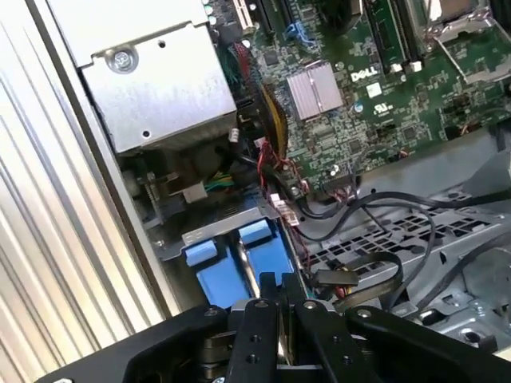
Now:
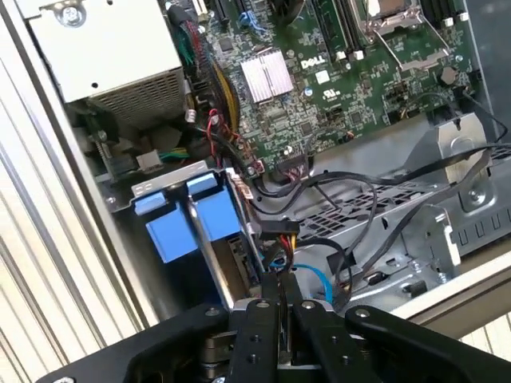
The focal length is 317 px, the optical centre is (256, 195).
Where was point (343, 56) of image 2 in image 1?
[399, 68]
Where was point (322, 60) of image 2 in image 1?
[375, 71]
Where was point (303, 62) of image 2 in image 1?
[353, 75]
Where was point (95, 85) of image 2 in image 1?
[146, 134]
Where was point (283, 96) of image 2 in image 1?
[331, 113]
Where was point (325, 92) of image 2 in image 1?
[376, 107]
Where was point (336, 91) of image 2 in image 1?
[388, 105]
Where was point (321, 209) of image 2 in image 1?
[366, 230]
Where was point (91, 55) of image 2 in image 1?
[142, 102]
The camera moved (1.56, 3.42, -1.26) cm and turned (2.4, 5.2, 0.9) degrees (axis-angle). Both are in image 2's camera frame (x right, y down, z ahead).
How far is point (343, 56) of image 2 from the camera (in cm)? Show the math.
In image 1: (399, 68)
Lens distortion: small
Without the rotation = (399, 68) rotated by (-2.4, -5.2, -0.9) degrees = (362, 85)
Disparity in y = 85 - 56 = 29 px
Pixels from centre = 85 - 195 = -110 px
Depth = (focal length * move down - pixels from centre * move ahead) / disparity = (317 * 3.42 - (-110) * (-1.26)) / 29 = (1084.14 - 138.6) / 29 = 945.54 / 29 = 32.6 cm
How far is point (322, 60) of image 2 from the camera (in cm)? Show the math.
In image 1: (375, 71)
Lens distortion: small
Without the rotation = (375, 71) rotated by (-2.4, -5.2, -0.9) degrees = (340, 88)
Disparity in y = 88 - 60 = 28 px
Pixels from centre = 88 - 195 = -107 px
Depth = (focal length * move down - pixels from centre * move ahead) / disparity = (317 * 3.42 - (-107) * (-1.26)) / 28 = (1084.14 - 134.82) / 28 = 949.32 / 28 = 33.9 cm
